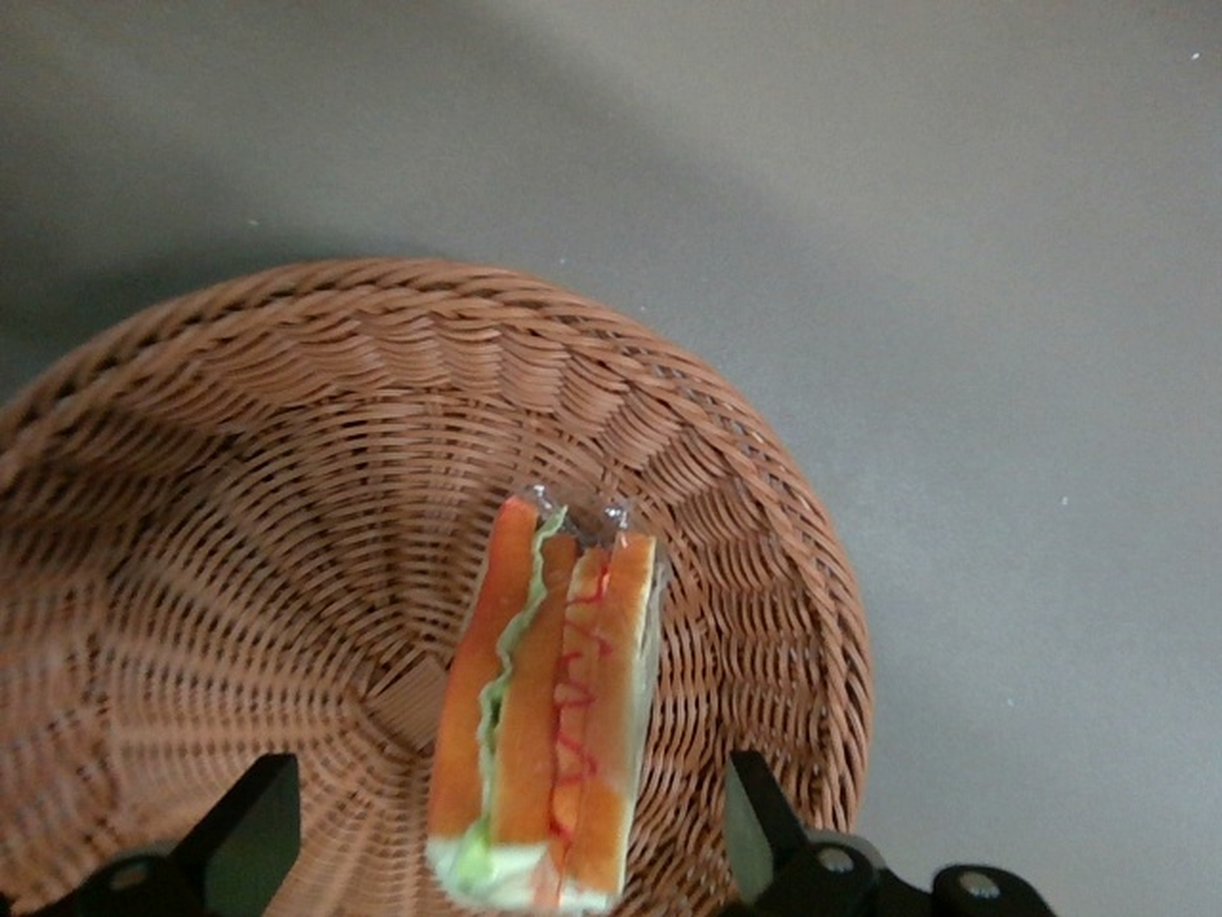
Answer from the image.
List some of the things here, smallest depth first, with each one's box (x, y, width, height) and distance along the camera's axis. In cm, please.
1. wrapped hot dog sandwich: [428, 489, 238, 424]; 15.3 cm
2. brown wicker basket: [0, 260, 871, 655]; 23.6 cm

